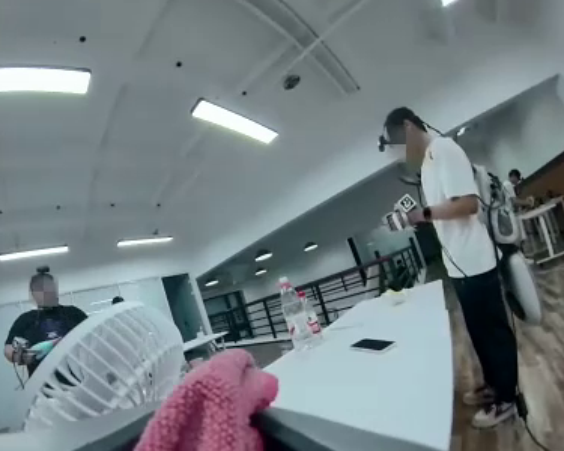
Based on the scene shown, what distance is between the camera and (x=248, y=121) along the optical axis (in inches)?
95.11

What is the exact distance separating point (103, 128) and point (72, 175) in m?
0.964

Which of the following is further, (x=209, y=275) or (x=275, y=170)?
(x=209, y=275)

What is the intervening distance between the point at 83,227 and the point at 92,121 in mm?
2480

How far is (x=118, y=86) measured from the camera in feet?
6.490

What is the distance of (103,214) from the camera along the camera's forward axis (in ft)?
11.437

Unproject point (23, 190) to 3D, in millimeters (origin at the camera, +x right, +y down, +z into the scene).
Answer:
(-3593, -828, 1987)

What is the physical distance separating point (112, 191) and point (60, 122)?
1675mm

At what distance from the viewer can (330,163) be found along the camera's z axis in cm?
366.1

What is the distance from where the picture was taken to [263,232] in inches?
169.17

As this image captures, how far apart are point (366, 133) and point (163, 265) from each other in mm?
4757

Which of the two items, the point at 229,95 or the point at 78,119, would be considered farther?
the point at 229,95

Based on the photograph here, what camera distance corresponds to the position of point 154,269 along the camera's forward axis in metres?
4.550

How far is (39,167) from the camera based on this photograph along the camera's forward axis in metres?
1.995

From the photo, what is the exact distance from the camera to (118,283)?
148.38 inches

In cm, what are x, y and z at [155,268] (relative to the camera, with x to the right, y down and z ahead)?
(-287.1, 90.5, 458.6)

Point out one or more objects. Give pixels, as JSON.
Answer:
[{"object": "pink knitted cloth", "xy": [199, 430]}]
